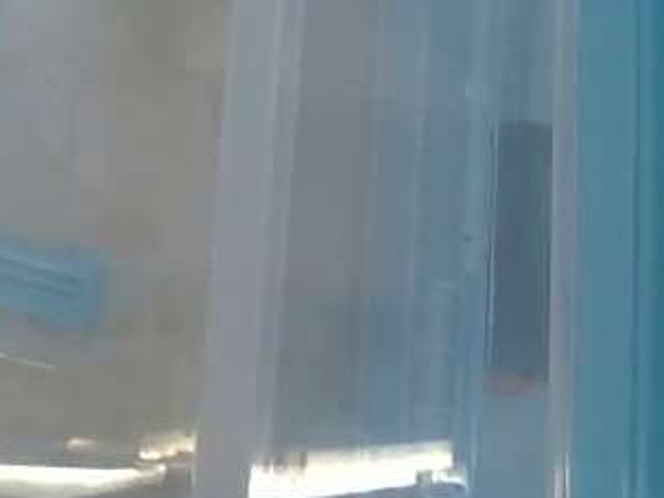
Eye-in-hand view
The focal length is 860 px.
range to the spot at x=309, y=381 (centimeters): 27.6
camera-to-spot at x=427, y=221 distance (centimeters): 30.8
est. distance the spot at x=180, y=278 to the spot at x=427, y=221 (centimeters): 9.5
the spot at x=610, y=245 distance to camera (centimeters): 35.2
further back: the spot at x=531, y=70 or the spot at x=180, y=278: spot at x=531, y=70
